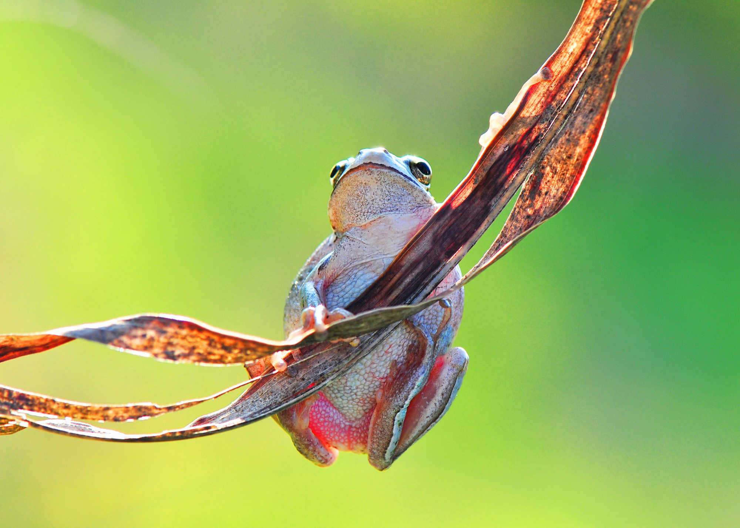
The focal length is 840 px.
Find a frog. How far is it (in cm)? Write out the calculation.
Position in the image: (404, 353)
Edge pixels: (369, 462), (380, 147)
Span in the image = √((380 - 369)² + (462 - 147)²) = 315 px
Actual span ≈ 3.7 cm
Distance = focal length × actual span / span in the image = 840 × 3.7 / 315 = 9.9 cm
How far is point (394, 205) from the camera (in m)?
0.10
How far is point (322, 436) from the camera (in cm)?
9.9
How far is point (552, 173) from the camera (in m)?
0.09
